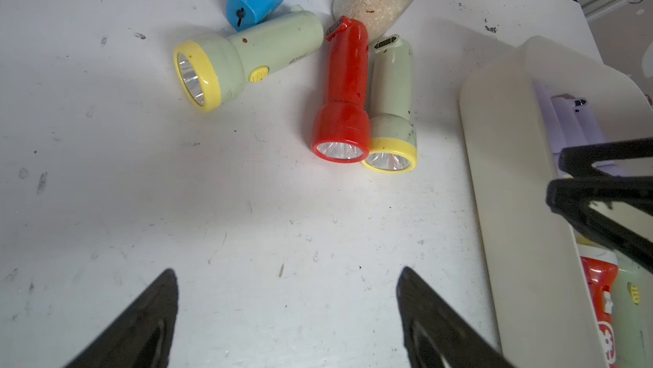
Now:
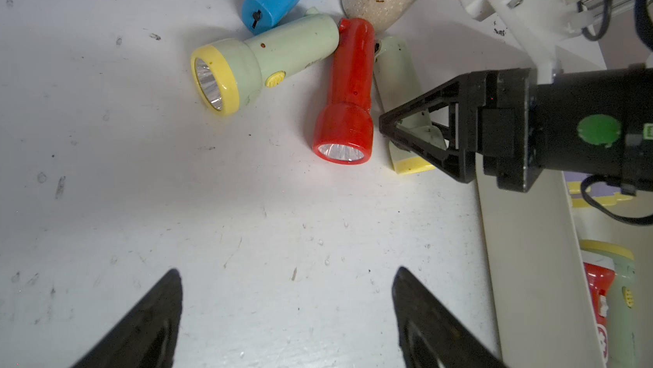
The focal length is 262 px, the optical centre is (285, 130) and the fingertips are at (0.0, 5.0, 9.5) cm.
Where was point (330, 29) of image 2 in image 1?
[314, 25]
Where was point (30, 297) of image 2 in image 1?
[8, 292]
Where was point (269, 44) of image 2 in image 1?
[251, 39]
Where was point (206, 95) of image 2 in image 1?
[190, 90]
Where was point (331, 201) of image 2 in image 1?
[320, 196]
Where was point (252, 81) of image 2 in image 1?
[234, 76]
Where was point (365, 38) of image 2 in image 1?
[359, 39]
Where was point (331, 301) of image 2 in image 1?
[320, 298]
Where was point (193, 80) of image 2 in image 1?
[177, 76]
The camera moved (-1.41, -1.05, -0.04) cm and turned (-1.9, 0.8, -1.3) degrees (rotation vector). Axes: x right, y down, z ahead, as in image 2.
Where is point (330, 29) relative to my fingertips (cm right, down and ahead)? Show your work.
Match in image 1: (314, 25)
Lens distortion: small
With the camera's turn undone = (314, 25) rotated by (1.9, -0.8, 1.3) degrees = (313, 16)
Disparity in x = 313 − 330 = -17 px
Pixels from centre = 313 − 285 = 28 px
Depth = (focal length × move right − pixels from centre × move ahead) ÷ disparity = (262 × (-1.41) − 28 × (-0.04)) ÷ (-17) = (-369.42 − (-1.12)) ÷ (-17) = -368.3 ÷ (-17) = 21.7 cm
Right of the camera ≈ 3.7 cm
Down from the camera ≈ -7.7 cm
From the fingertips = (right, down, depth) − fingertips = (3.7, -7.7, 21.7) − (0.0, 5.0, 9.5) = (3.7, -12.7, 12.2) cm
Is that point where the fingertips would close? no
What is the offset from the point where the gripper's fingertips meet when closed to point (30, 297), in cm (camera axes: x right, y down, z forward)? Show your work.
Match in image 1: (8, 292)
Lens distortion: small
With the camera's turn undone = (8, 292) rotated by (1.9, -0.8, 1.3) degrees = (2, 276)
Disparity in x = 2 − 30 = -28 px
Pixels from centre = 2 − 285 = -283 px
Depth = (focal length × move right − pixels from centre × move ahead) ÷ disparity = (262 × (-1.41) − (-283) × (-0.04)) ÷ (-28) = (-369.42 − 11.32) ÷ (-28) = -380.74 ÷ (-28) = 13.6 cm
Right of the camera ≈ -13.3 cm
Down from the camera ≈ 8.2 cm
From the fingertips = (right, down, depth) − fingertips = (-13.3, 8.2, 13.6) − (0.0, 5.0, 9.5) = (-13.3, 3.2, 4.1) cm
Is that point where the fingertips would close? no
